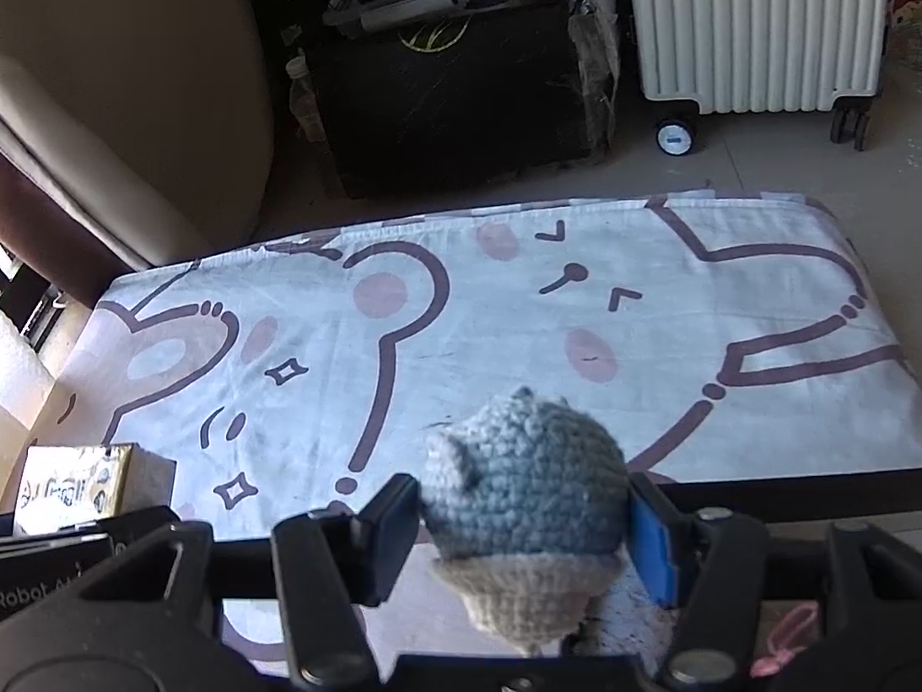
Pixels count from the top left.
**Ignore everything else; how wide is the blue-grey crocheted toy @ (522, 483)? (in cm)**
Roughly 4.5 cm

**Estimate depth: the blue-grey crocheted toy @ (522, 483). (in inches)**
Roughly 4.6 in

